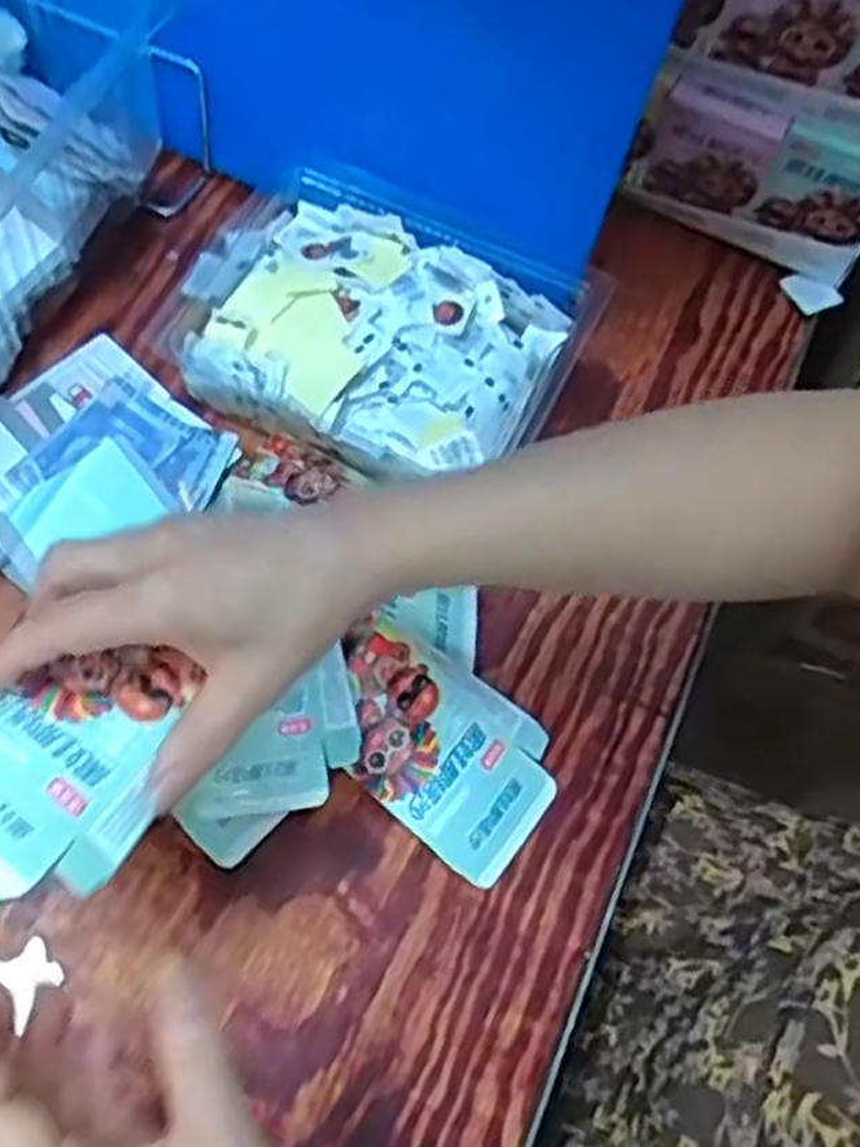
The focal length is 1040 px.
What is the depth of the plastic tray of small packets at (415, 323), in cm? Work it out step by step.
Opposite edges: (200, 254), (550, 407)
True size ≈ 21.8 cm
Size in pixels = √((550 − 200)² + (407 − 254)²) = 382 px
Depth = focal length × true size ÷ size in pixels = 1040 × 21.8 ÷ 382 = 59.4 cm
